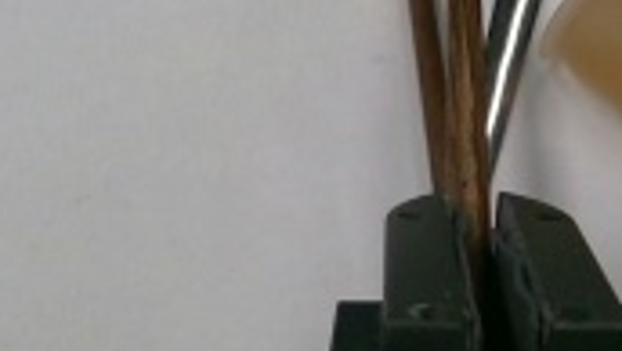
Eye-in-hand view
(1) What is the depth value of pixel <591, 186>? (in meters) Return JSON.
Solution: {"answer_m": 0.141}
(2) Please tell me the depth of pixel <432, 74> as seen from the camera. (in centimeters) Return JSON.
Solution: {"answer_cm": 15.7}
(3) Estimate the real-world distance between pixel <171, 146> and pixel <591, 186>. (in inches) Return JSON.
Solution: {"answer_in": 3.2}
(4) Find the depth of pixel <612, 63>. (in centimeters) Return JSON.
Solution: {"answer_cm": 13.9}
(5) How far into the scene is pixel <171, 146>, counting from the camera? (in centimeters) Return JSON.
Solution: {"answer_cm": 16.2}
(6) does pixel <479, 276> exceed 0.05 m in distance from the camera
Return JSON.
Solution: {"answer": true}
